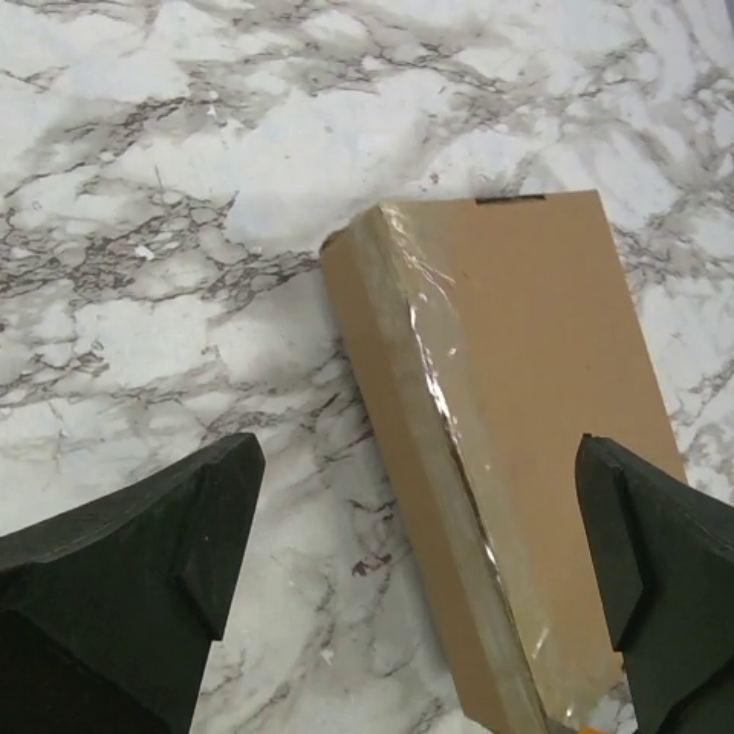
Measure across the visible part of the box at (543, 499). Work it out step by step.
Actual span: about 27.1 cm
Edge pixels: (451, 203), (603, 693)
Apparent span = sqrt((603 - 451)^2 + (693 - 203)^2) = 513 px
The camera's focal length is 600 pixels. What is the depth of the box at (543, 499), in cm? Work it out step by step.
Distance from the camera = focal length * actual span / apparent span = 600 * 27.1 / 513 = 31.7 cm
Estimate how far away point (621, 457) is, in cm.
12.3
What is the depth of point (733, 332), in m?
0.569
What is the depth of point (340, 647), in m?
0.317
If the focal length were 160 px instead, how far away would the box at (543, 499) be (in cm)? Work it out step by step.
Distance from the camera = focal length * actual span / apparent span = 160 * 27.1 / 513 = 8.5 cm
